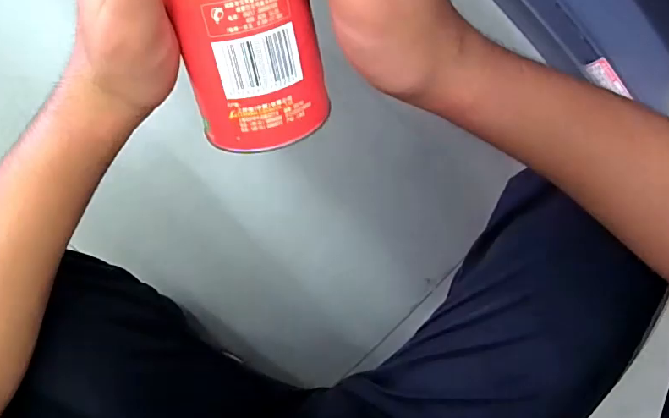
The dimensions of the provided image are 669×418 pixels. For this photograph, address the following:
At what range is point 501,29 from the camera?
0.66 metres

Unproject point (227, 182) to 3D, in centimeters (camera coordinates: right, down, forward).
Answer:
(-14.2, -3.5, 67.9)

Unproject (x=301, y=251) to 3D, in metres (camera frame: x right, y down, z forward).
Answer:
(-0.045, 0.058, 0.720)

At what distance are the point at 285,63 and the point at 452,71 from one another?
0.07m

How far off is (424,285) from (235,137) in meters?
0.56

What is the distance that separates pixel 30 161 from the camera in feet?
0.73

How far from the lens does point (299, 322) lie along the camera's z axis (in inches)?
29.13

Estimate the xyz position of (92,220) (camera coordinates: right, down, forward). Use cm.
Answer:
(-33.1, 1.8, 66.0)

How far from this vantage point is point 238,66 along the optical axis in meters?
0.21

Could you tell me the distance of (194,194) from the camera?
0.68m

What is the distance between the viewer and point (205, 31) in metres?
0.21

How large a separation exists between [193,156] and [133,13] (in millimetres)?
497

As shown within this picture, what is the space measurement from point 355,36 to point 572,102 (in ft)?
0.39

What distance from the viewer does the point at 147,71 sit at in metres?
0.21

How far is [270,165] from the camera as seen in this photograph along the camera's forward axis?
0.69m

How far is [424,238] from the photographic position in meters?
0.73

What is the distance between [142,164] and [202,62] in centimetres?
48.2
